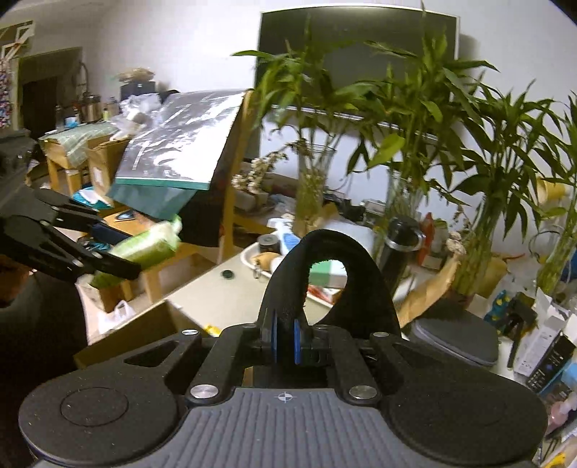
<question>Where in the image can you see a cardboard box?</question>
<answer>144,331</answer>
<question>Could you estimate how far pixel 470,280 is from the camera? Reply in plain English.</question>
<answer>Pixel 470,280 has a depth from the camera of 0.561 m.</answer>
